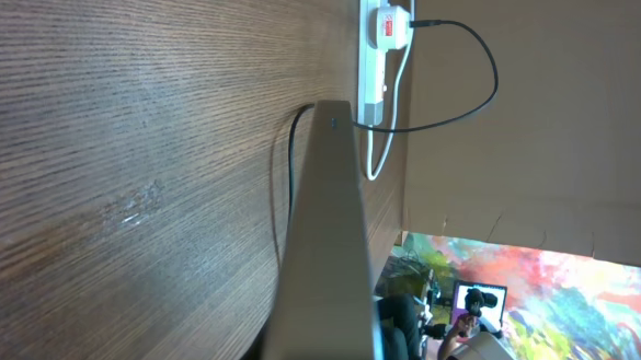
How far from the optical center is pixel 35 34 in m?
0.127

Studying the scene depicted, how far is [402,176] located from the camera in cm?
86.7

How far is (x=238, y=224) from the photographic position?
0.834 ft

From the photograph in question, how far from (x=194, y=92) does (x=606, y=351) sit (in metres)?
3.068

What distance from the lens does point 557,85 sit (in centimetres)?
71.3

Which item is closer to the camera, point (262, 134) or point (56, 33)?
point (56, 33)

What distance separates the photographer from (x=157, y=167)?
0.183m

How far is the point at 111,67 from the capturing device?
15.3 cm

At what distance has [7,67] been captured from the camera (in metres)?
0.120

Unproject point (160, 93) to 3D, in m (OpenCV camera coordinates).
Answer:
(-0.081, -0.044, 0.179)

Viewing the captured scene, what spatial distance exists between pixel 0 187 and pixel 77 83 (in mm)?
47

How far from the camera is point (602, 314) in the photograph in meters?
2.233

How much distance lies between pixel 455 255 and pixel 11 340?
274.7cm

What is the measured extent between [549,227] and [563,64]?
0.364 meters

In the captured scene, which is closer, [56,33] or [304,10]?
[56,33]

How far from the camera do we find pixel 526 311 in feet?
7.952

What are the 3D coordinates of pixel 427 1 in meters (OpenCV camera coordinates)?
(0.231, -0.384, 0.753)

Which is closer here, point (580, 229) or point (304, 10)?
point (304, 10)

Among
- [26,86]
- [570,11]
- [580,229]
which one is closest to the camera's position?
[26,86]

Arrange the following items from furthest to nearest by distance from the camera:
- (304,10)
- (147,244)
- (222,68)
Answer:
(304,10)
(222,68)
(147,244)

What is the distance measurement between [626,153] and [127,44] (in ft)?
2.923

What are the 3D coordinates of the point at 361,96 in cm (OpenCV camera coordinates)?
(5.4, -11.0, 46.7)

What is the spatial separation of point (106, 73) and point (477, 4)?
0.773 metres
